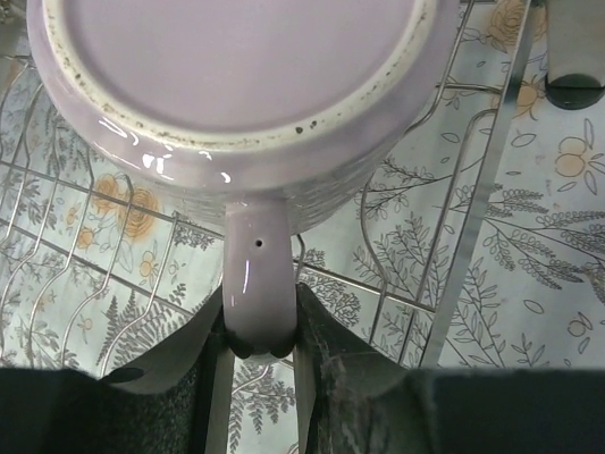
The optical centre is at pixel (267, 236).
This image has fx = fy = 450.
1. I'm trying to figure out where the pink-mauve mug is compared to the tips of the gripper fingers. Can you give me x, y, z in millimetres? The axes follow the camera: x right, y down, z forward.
(-2, -50, -57)
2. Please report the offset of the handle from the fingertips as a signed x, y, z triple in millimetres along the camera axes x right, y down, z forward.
(-1, -8, -46)
